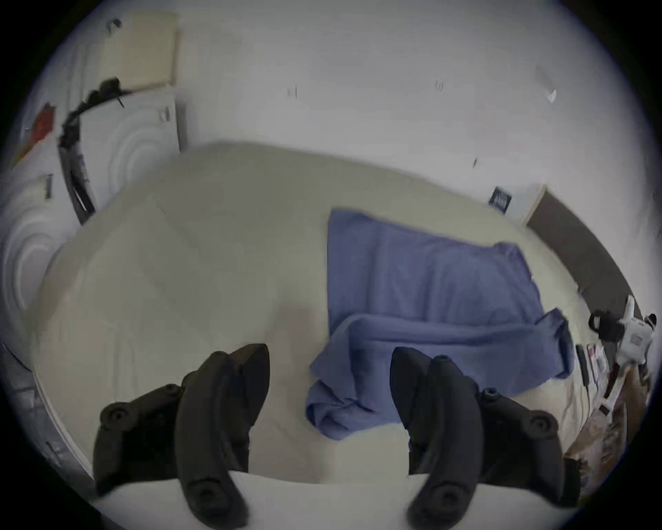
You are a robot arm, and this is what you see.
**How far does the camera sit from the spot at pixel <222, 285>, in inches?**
9.3 inches

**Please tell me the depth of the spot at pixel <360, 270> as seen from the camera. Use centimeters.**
30.1 centimeters

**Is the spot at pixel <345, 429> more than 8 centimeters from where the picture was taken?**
yes

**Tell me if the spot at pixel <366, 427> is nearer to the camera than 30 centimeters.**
yes

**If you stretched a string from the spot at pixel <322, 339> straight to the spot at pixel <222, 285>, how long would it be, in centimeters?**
15.1 centimeters

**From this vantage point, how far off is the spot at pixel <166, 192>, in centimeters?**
37.7 centimeters

